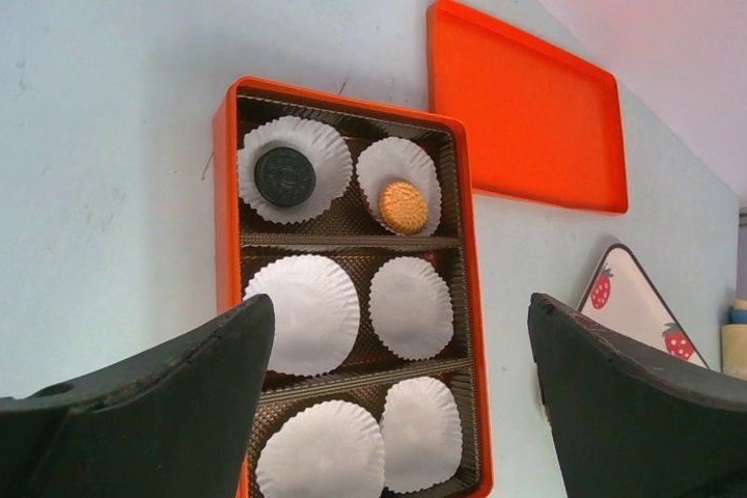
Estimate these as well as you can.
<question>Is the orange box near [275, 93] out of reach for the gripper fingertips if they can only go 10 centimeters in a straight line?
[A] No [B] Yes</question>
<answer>[B]</answer>
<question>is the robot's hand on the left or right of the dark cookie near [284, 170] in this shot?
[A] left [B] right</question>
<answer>[B]</answer>
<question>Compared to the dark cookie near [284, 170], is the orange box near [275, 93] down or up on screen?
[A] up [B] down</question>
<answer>[A]</answer>
